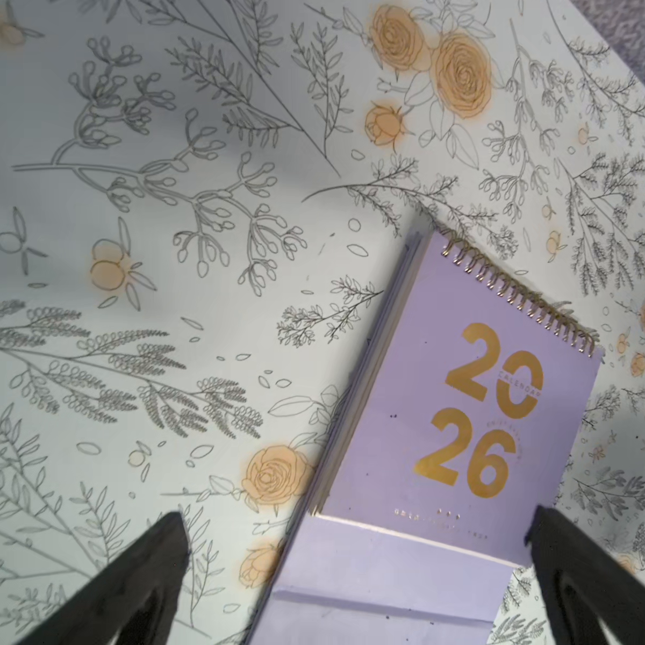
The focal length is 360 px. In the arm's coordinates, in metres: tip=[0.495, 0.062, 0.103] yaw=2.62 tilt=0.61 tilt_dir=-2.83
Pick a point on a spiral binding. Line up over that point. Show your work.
Spiral binding: at (514, 287)
Going straight down, the gripper lands at: (282, 431)
Offset right in the picture ≈ 0.131 m
Offset up in the picture ≈ 0.064 m
Picture right, in the arm's axes = (cos(yaw), sin(yaw)) = (cos(2.62), sin(2.62)) = (-0.867, 0.498)
Picture up, in the arm's axes = (-sin(yaw), cos(yaw)) = (-0.498, -0.867)
Move = offset right × picture right + offset up × picture up = 0.131 × (-0.867, 0.498) + 0.064 × (-0.498, -0.867) = (-0.145, 0.010) m
New position = tip + move = (0.495, 0.062) + (-0.145, 0.010) = (0.350, 0.072) m
Length of the move = √((-0.145)² + 0.010²) = 0.145 m
Lined up already (within 0.02 m)? 0.145 ≥ 0.02, so no
